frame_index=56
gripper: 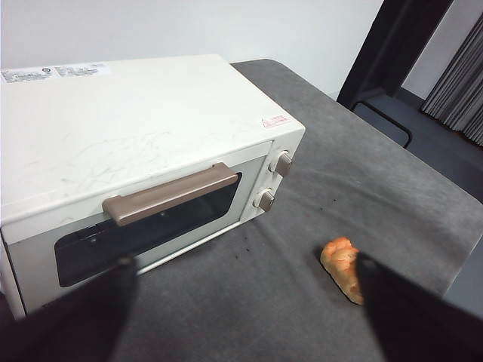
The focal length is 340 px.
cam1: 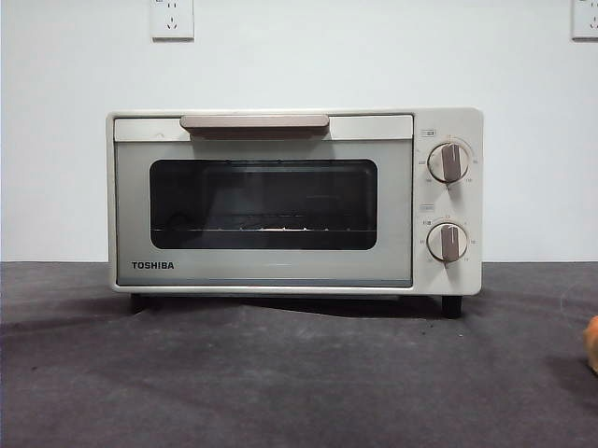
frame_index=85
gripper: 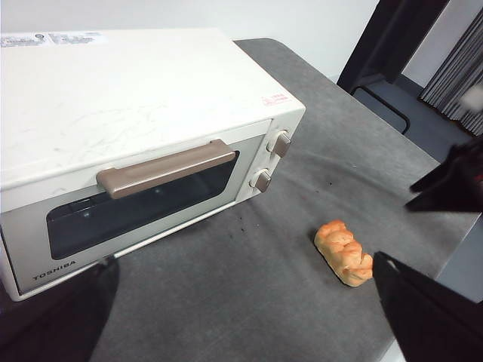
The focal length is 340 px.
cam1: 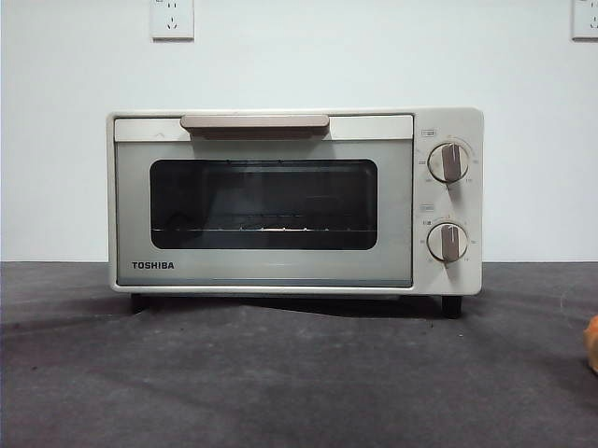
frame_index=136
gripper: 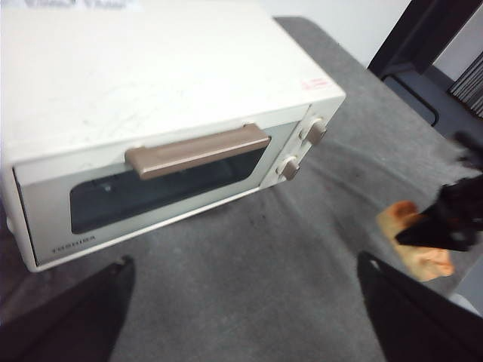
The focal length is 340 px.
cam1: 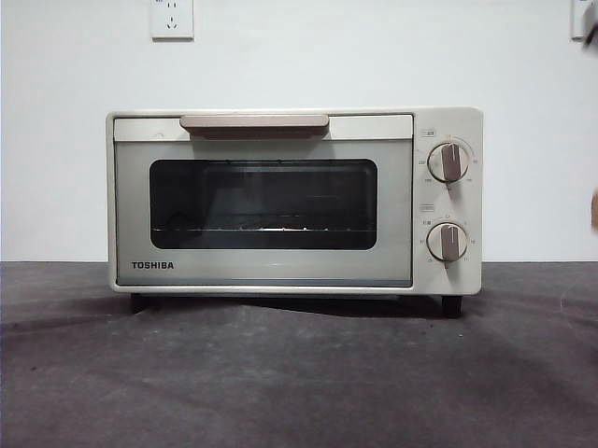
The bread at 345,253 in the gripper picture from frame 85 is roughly 58 mm across.
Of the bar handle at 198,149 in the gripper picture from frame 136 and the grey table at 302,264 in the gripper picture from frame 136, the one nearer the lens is the bar handle.
